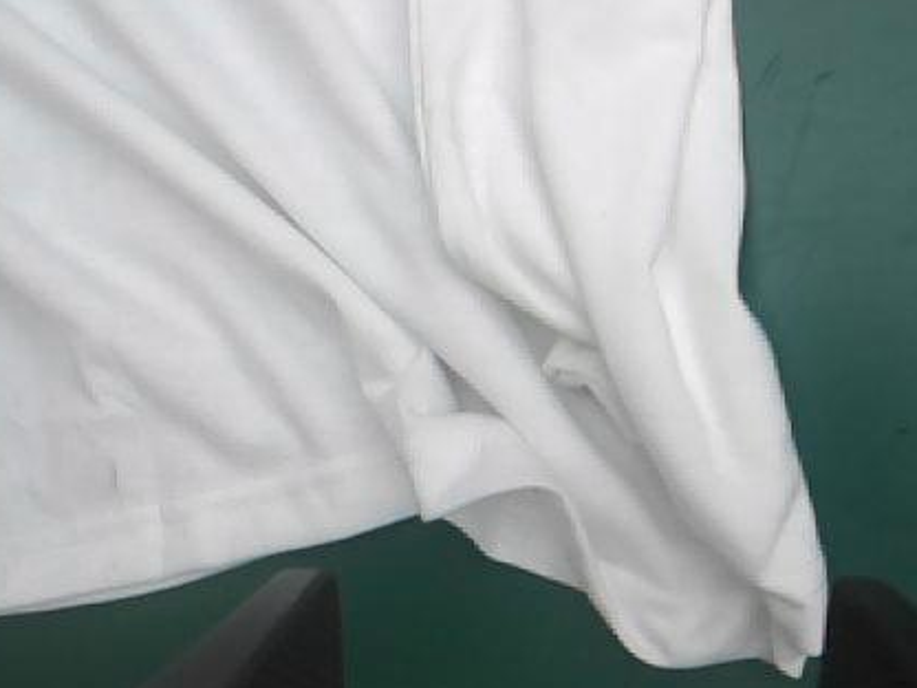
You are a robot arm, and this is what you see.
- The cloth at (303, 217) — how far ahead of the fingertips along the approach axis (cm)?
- 19.0 centimetres
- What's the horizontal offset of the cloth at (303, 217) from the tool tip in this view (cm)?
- 7.4 centimetres left
